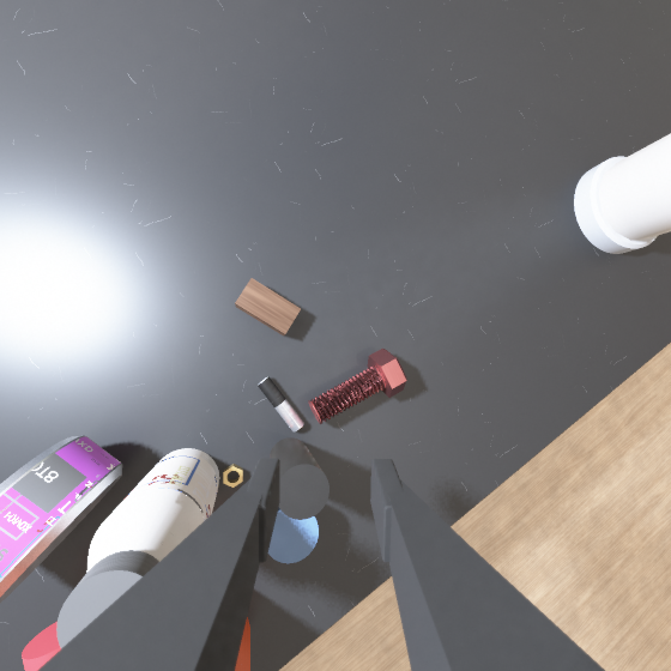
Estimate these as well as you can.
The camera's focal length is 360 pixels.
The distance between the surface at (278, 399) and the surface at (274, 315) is 6.0 cm.
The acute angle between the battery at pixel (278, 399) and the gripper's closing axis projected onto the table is 52°.
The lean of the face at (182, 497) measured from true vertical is 0°.
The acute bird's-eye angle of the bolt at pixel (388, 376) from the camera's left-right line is 27°.
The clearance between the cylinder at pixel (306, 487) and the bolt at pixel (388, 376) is 1.9 cm.
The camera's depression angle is 76°.
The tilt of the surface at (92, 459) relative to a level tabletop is 80°.
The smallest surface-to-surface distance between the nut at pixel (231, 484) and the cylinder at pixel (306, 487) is 1.9 cm.
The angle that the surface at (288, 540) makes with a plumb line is 90°.
